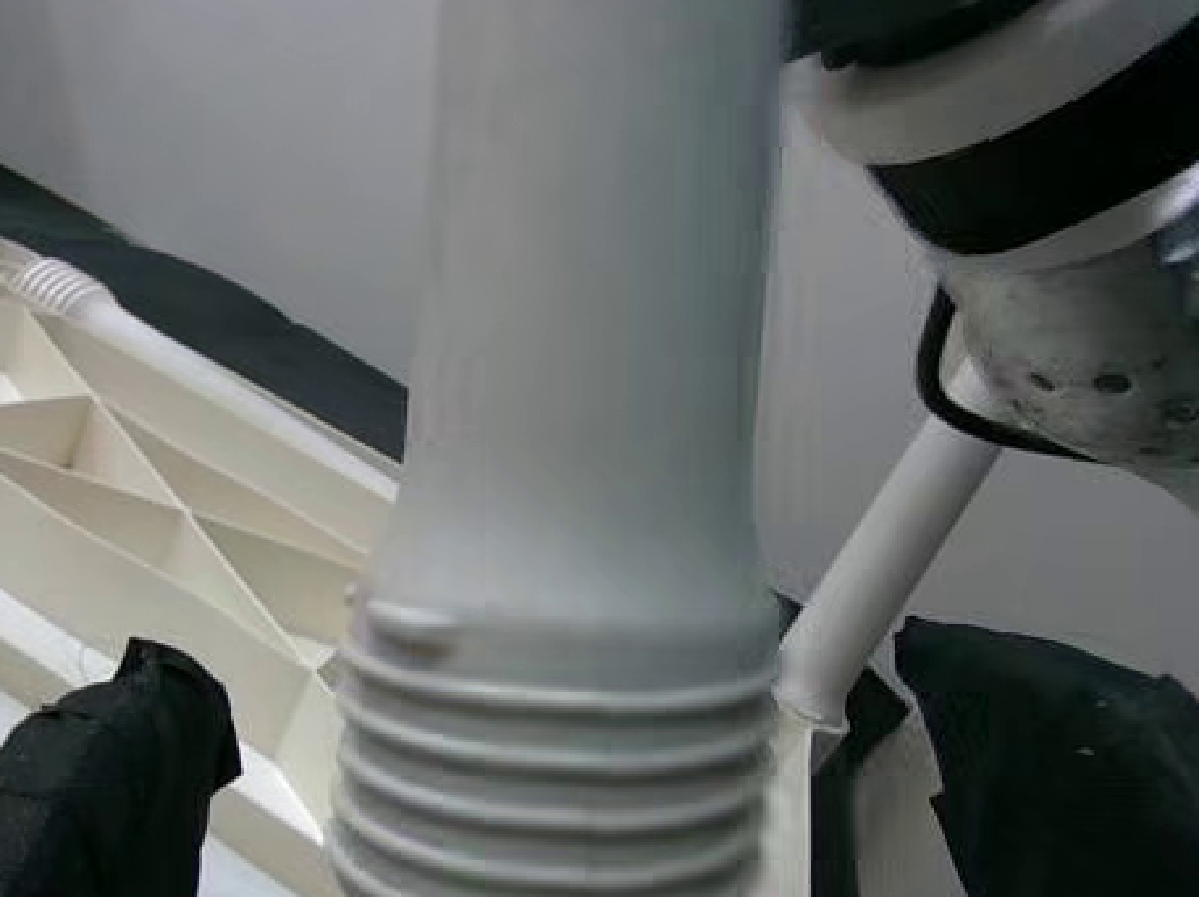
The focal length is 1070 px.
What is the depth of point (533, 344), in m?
0.093
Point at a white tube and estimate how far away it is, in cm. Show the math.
Position in the image: (937, 476)
Opposite edges: (840, 550), (911, 590)
Size in pixels = √((911 - 840)² + (590 - 550)²) = 81 px
Physical size ≈ 4.1 cm
Depth = focal length · physical size / size in pixels = 1070 · 4.1 / 81 = 54.2 cm
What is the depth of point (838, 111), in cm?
16.1
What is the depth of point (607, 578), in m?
0.092
